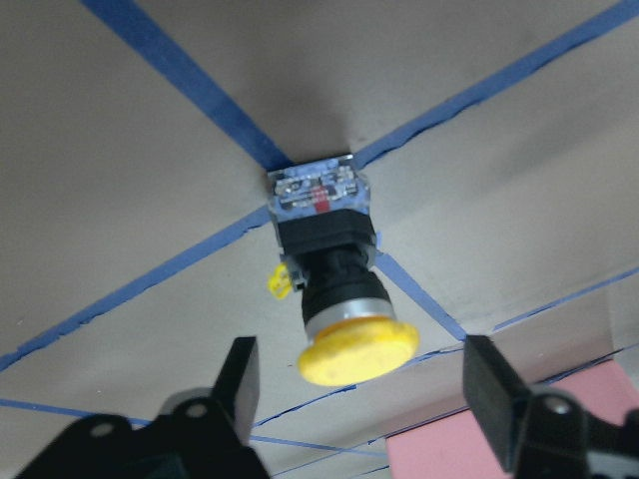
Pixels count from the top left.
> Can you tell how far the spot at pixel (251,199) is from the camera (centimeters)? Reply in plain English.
Measured from the camera, the spot at pixel (251,199) is 19.0 centimeters away.
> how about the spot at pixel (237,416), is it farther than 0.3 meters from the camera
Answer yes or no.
No
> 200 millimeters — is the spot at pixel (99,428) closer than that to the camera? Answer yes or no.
Yes
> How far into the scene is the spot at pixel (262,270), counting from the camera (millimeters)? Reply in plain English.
The spot at pixel (262,270) sits 235 millimeters from the camera.
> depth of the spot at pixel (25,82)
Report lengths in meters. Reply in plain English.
The spot at pixel (25,82) is at a depth of 0.131 meters.
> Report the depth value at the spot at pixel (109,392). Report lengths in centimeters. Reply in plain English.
The estimated depth of the spot at pixel (109,392) from the camera is 31.6 centimeters.
